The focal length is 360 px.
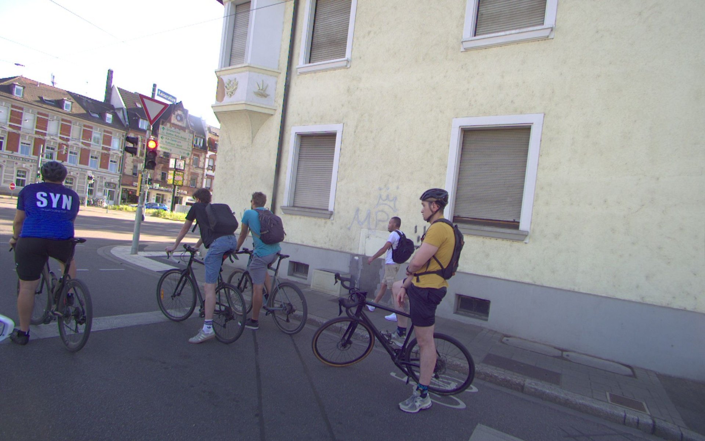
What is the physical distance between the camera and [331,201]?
26.8ft

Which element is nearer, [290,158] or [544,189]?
[544,189]

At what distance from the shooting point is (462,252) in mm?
3284

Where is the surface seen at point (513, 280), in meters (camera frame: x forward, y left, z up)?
(6.16, -2.72, -0.82)

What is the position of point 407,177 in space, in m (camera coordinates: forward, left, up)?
(7.25, -1.06, 1.02)

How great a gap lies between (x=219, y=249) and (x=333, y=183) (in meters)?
4.23

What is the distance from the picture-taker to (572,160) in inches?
228

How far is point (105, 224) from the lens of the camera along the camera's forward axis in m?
18.8

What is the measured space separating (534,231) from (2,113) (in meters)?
59.5

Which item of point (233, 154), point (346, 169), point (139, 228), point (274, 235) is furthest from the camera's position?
point (139, 228)

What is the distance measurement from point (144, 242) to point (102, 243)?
203cm

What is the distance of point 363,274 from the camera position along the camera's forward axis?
7565mm

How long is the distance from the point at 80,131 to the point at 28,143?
6.04 metres

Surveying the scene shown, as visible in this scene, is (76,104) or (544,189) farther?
(76,104)

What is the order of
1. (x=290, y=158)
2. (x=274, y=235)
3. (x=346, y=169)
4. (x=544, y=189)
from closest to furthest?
(x=274, y=235), (x=544, y=189), (x=346, y=169), (x=290, y=158)

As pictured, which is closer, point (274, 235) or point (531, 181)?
point (274, 235)

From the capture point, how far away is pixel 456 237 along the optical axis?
3234 mm

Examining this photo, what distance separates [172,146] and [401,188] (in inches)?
288

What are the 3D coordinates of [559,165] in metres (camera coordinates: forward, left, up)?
(5.88, -3.34, 1.02)

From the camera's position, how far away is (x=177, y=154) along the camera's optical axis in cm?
1080

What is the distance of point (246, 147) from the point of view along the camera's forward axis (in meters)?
9.69

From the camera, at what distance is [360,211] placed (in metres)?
7.80

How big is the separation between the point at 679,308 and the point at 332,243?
5920mm
